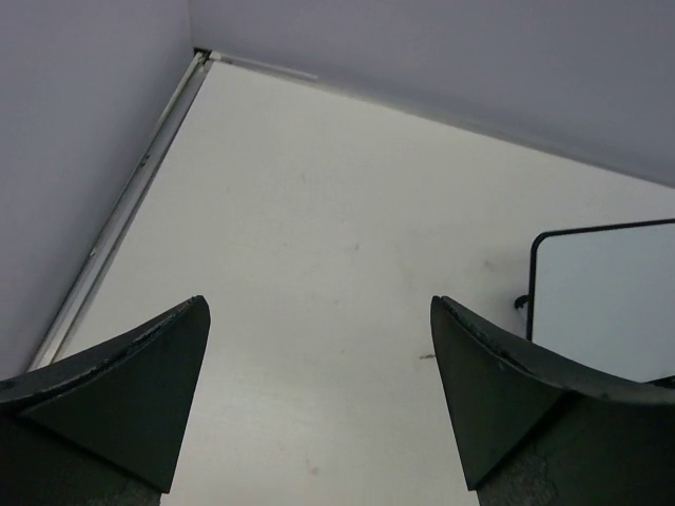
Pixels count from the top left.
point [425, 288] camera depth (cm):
55.0
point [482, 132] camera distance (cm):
72.6
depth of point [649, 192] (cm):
71.5
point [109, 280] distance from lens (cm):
48.2
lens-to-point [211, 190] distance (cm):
56.3
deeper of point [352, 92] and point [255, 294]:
point [352, 92]
